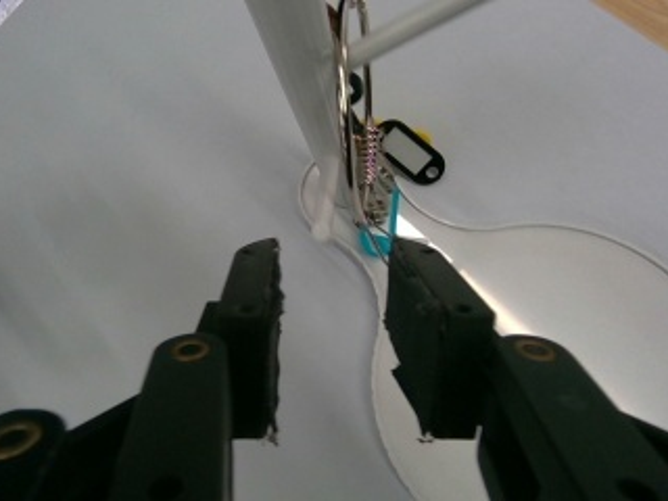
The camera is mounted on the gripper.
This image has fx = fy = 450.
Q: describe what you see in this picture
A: a dark two-fingered gripper reaches toward a white stand with metal rings and some colourful tags hanging by its post, over a pale grey surface.
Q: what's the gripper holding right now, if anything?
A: nothing, it's open and empty
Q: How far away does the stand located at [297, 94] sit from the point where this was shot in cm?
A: Roughly 15.1 cm
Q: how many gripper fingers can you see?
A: there are two gripper fingers.
